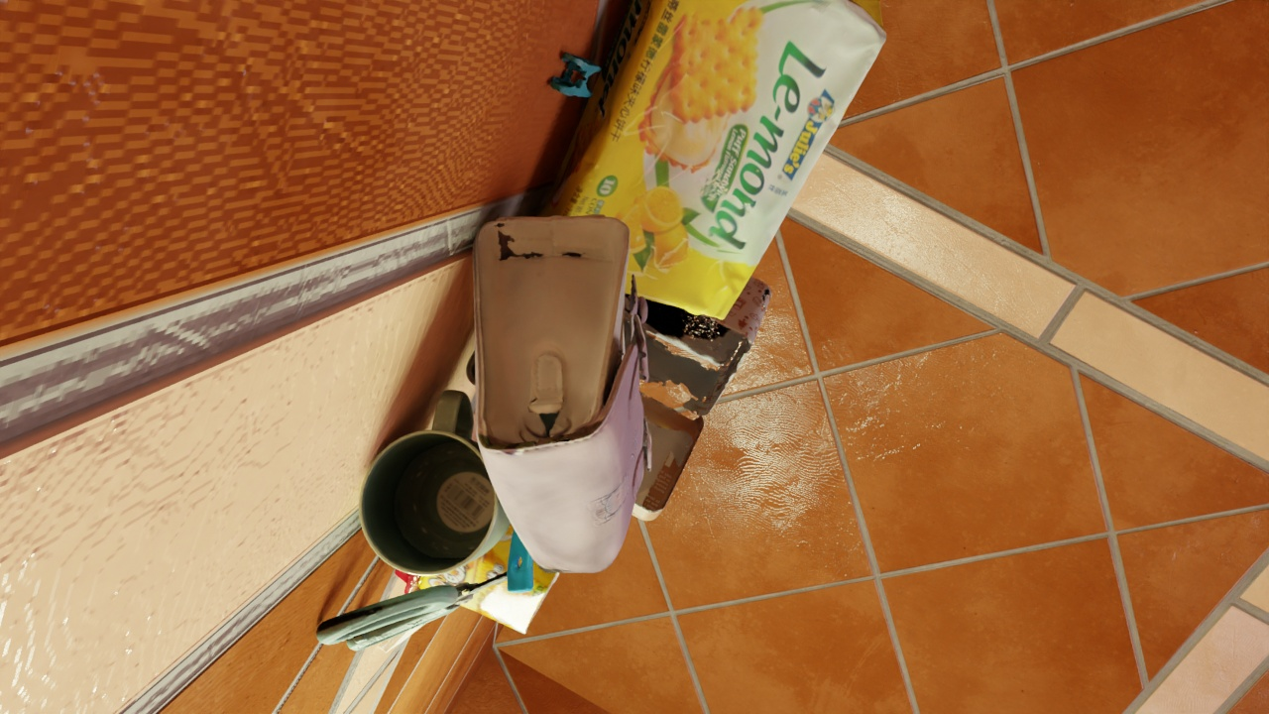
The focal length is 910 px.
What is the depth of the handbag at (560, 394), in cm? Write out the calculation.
Endpoints: (553, 215), (562, 572)
Physical span ~ 21.1 cm
Span in pixels = sqrt((562 - 553)**2 + (572 - 215)**2) = 357 px
Depth = focal length * physical span / span in pixels = 910 * 21.1 / 357 = 53.8 cm
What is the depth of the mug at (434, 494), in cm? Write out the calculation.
Endpoints: (441, 395), (490, 549)
Physical span ~ 10.3 cm
Span in pixels = sqrt((490 - 441)**2 + (549 - 395)**2) = 162 px
Depth = focal length * physical span / span in pixels = 910 * 10.3 / 162 = 57.9 cm
